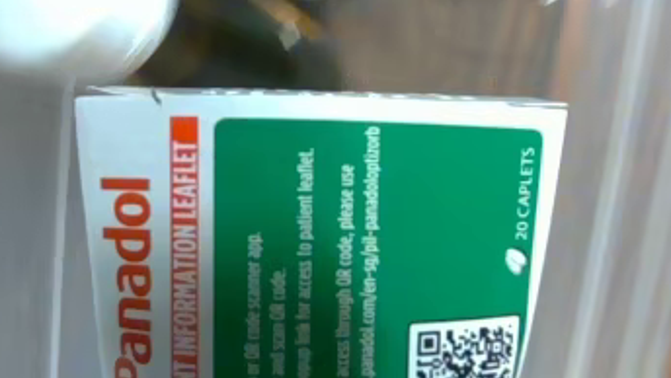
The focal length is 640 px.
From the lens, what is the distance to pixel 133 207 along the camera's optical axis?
62 mm

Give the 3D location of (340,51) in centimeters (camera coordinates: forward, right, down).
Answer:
(20.4, 0.1, -4.3)

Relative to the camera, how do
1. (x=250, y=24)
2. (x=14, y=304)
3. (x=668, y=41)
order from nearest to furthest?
(x=668, y=41) < (x=250, y=24) < (x=14, y=304)

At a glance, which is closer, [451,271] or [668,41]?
[451,271]

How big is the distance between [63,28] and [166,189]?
0.163 ft

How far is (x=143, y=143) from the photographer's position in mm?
61

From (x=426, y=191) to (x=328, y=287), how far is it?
1.3 centimetres

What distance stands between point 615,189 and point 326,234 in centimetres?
15.3

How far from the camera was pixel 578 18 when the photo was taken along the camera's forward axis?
7.42 inches

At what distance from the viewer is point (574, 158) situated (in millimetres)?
192

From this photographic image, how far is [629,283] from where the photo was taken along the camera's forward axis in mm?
191

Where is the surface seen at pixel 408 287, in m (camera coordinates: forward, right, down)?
(0.063, 0.007, 0.010)

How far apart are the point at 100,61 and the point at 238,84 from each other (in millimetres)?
112

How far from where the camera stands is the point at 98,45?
99mm

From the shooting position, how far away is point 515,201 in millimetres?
64

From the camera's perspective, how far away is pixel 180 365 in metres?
0.063

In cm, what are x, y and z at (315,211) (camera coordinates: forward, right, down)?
(6.2, -0.2, 0.2)

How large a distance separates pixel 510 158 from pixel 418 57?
140mm

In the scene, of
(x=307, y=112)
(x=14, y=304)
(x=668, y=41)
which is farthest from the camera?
(x=14, y=304)

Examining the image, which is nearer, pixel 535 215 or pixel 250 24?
pixel 535 215

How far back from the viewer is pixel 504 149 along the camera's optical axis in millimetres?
64

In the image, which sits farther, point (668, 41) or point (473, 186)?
point (668, 41)

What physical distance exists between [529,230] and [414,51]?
0.142m
